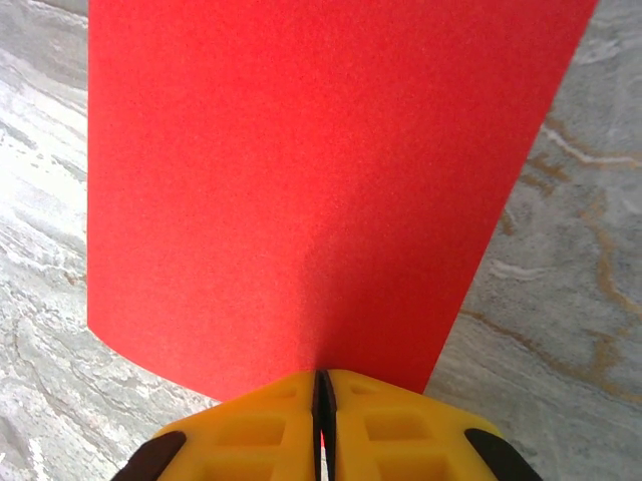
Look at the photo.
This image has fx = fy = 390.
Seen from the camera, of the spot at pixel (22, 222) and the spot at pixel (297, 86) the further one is the spot at pixel (22, 222).
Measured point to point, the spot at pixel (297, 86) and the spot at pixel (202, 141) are 2.6 cm apart.
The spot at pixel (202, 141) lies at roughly 8.5 cm from the camera.
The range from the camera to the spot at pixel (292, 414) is 6.9 cm.
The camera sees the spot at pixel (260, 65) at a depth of 7.5 cm.
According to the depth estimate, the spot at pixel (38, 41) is 9.6 cm from the camera.
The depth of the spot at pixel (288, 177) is 8.0 cm.
